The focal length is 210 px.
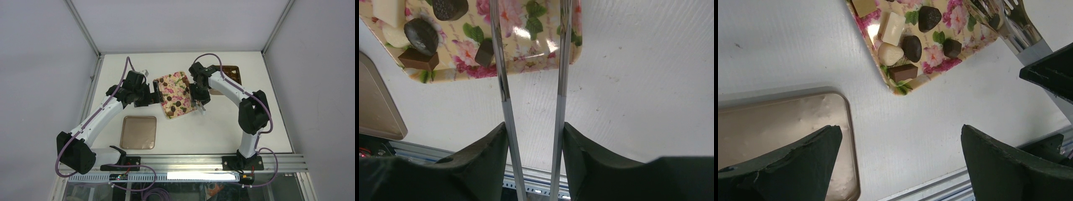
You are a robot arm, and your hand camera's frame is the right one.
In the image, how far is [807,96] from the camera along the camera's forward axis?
0.26m

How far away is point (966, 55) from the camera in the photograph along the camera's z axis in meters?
0.32

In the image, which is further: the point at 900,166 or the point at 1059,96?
the point at 900,166

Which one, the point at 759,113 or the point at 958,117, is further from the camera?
the point at 958,117

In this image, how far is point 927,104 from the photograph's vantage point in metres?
0.34

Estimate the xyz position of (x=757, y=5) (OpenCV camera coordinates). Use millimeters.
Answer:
(-141, -97, 218)

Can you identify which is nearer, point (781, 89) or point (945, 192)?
point (781, 89)

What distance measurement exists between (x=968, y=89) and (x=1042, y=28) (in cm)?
19.2

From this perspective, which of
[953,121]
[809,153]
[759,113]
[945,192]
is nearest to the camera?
[809,153]

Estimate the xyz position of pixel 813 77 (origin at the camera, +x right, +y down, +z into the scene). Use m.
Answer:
(-0.100, -0.028, 0.261)

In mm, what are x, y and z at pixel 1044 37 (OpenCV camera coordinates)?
(291, -122, 402)

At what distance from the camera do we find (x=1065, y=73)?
0.21 m

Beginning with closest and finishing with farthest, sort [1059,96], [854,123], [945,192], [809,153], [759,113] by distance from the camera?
[809,153], [1059,96], [759,113], [854,123], [945,192]

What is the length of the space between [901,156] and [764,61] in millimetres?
238

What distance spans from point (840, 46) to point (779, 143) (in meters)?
0.14

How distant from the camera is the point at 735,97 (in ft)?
0.77

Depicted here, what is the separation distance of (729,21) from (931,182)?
1.255 feet

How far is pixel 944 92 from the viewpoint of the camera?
34.7cm

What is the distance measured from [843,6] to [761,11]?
85 mm

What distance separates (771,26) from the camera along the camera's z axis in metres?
0.23

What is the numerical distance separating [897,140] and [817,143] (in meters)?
0.24

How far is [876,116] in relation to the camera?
0.31 m

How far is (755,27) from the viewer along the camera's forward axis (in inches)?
8.78
